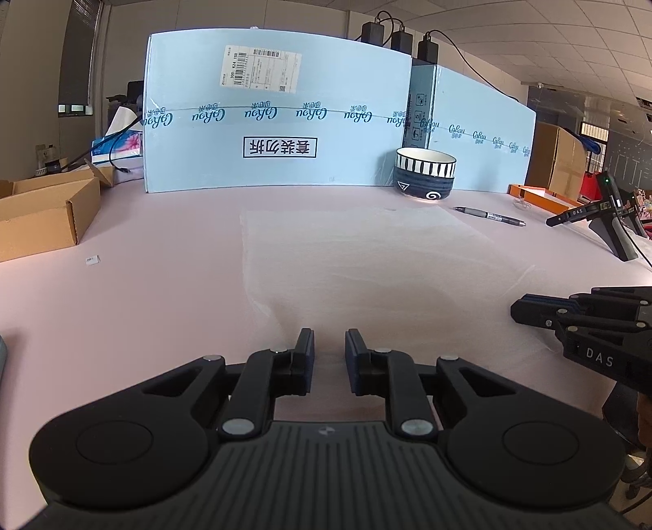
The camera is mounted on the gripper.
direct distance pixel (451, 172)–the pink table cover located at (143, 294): 487 mm
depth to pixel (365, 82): 473 mm
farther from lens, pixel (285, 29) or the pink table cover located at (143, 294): Pixel (285, 29)
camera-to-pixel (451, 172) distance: 480 mm
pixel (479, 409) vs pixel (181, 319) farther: Pixel (181, 319)
